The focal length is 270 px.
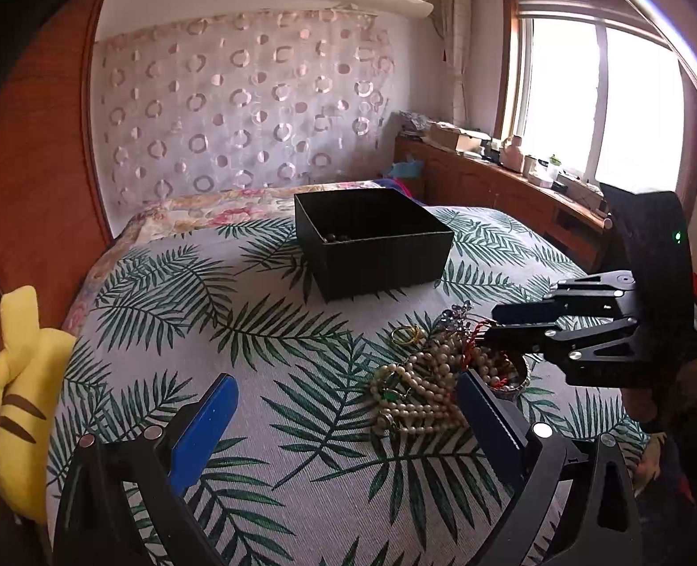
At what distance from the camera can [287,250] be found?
0.305m

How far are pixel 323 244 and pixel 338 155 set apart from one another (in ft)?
6.834

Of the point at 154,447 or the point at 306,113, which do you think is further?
the point at 306,113

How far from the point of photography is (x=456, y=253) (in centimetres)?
32.5

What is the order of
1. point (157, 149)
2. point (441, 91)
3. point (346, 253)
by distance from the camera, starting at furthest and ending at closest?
point (441, 91) → point (157, 149) → point (346, 253)

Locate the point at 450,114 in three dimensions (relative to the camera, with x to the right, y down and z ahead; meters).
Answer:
(0.822, -1.379, 1.787)

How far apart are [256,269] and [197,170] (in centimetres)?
193.6

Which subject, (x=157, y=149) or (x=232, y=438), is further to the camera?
(x=157, y=149)

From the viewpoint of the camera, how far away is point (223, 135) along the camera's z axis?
162.2 centimetres

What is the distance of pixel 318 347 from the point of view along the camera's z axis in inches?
7.75

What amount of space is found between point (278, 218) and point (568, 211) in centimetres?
130.4

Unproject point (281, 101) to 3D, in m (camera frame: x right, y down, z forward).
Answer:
(-0.486, -1.342, 1.641)

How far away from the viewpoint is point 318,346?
0.198m

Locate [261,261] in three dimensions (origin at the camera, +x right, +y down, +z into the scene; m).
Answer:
(-0.094, -0.023, 0.284)

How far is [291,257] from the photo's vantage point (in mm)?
294

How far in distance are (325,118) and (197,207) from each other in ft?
4.104

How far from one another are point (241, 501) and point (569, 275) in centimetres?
46.8

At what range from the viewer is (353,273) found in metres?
0.229

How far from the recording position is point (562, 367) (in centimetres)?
11.7

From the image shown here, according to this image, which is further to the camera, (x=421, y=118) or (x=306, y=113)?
(x=421, y=118)

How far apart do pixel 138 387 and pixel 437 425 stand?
213 mm

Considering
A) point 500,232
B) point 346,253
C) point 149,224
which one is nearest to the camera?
point 346,253

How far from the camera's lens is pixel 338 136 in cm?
194.1
